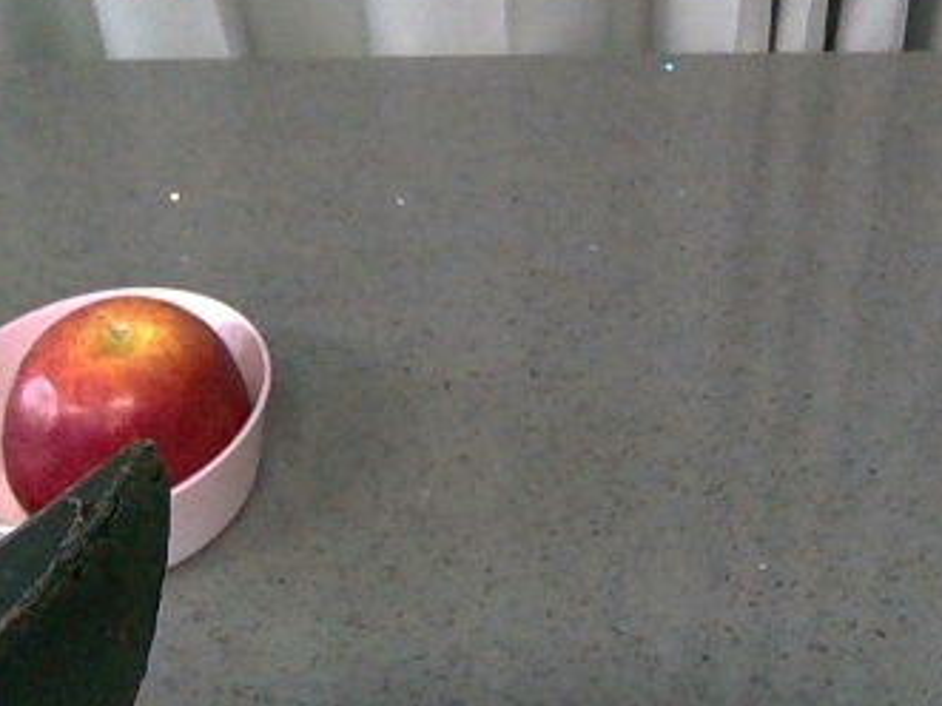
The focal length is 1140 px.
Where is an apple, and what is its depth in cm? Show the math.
Pixel: (123, 371)
Opposite edges: (7, 416), (239, 373)
Size in pixels = √((239 − 7)² + (416 − 373)²) = 236 px
Real size ≈ 7.4 cm
Distance from the camera = focal length × real size / size in pixels = 1140 × 7.4 / 236 = 35.7 cm
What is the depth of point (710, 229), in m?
0.562
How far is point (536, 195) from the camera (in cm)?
59.2
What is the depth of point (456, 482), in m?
0.417
